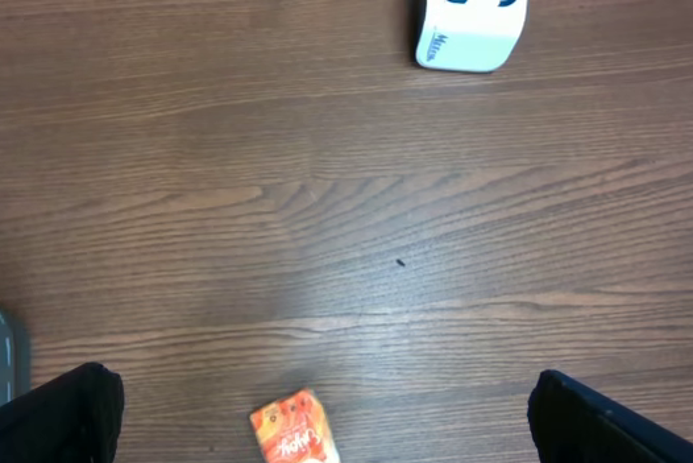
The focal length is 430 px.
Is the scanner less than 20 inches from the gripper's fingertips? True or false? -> True.
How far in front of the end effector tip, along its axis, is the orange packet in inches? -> 6.0 inches from the fingertips.
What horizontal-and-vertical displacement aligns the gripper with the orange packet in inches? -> Move 0.7 inches to the left and 7.9 inches down.
